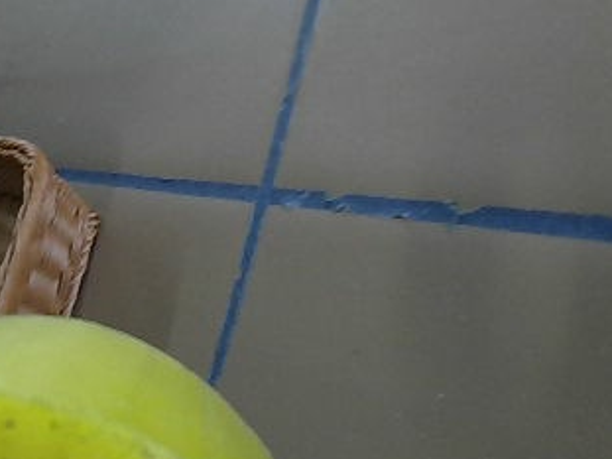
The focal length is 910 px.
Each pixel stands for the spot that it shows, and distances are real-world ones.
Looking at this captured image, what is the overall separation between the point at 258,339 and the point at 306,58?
0.157 m

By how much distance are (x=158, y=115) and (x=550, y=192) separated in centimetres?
29.8

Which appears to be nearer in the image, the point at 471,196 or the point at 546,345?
the point at 546,345

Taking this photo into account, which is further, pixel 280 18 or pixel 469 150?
pixel 280 18

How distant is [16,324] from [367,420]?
0.302 m

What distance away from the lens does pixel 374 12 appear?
0.474 meters

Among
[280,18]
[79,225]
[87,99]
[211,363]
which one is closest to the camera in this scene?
[211,363]

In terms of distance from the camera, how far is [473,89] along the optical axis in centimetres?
41.6

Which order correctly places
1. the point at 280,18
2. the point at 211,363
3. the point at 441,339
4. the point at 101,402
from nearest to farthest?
the point at 101,402 → the point at 441,339 → the point at 211,363 → the point at 280,18

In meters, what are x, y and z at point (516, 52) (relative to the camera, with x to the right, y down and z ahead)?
(0.091, -0.077, 0.405)

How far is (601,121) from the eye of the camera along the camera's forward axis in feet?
1.208

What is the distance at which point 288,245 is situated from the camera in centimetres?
47.1

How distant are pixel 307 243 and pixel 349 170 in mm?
42

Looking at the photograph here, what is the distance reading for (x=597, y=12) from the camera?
0.383 meters

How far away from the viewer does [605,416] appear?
336 millimetres

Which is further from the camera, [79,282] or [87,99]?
[87,99]

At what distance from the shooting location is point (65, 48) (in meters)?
0.723

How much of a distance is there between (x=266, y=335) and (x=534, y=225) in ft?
0.496

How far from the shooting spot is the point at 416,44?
44.8cm

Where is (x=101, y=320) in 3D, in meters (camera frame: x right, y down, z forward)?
(-0.130, 0.058, 0.571)

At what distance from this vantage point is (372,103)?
458 millimetres

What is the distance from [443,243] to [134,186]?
0.254 metres

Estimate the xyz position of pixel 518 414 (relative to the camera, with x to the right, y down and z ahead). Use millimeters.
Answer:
(79, 69, 359)
